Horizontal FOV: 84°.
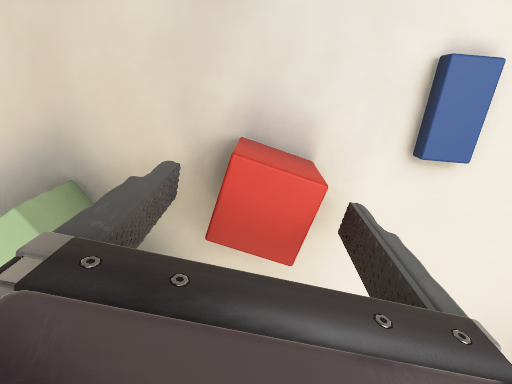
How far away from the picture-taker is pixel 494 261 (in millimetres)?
246

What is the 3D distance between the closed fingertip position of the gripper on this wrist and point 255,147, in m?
0.036

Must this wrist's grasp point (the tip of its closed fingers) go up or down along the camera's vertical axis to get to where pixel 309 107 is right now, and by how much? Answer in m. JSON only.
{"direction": "up", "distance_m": 0.067}

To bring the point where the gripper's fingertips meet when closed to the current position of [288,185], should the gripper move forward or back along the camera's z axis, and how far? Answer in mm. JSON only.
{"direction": "back", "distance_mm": 21}

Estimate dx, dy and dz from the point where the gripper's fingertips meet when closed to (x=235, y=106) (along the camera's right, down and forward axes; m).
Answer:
(-0.019, -0.068, 0.022)

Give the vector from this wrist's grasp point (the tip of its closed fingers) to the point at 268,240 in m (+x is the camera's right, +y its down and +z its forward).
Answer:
(0.004, 0.026, -0.008)

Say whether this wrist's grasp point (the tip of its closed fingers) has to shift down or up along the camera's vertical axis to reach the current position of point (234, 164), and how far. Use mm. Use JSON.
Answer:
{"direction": "up", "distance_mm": 20}

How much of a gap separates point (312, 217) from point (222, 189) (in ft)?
0.186

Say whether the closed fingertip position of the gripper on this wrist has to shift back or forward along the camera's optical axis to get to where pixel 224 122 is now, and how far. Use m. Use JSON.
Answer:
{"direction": "forward", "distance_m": 0.026}

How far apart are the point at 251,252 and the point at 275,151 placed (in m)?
0.074

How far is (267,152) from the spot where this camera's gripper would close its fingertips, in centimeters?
3.2

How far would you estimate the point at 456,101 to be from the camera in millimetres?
189

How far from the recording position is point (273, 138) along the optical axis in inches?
8.46

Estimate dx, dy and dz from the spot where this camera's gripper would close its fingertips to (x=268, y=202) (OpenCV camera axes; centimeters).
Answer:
(0.3, 0.1, -1.7)

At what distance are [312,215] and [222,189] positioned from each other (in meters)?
0.056

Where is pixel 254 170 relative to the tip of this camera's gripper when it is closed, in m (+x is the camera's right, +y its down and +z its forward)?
(-0.005, -0.017, -0.024)

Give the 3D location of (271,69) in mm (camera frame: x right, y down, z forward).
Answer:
(11, -86, 198)

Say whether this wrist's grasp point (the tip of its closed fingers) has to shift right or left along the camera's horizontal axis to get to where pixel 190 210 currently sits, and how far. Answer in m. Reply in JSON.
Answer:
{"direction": "left", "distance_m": 0.059}

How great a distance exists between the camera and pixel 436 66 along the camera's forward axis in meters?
0.195

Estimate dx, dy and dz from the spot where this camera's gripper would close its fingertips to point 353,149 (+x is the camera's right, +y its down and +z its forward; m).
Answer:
(0.070, -0.037, 0.030)
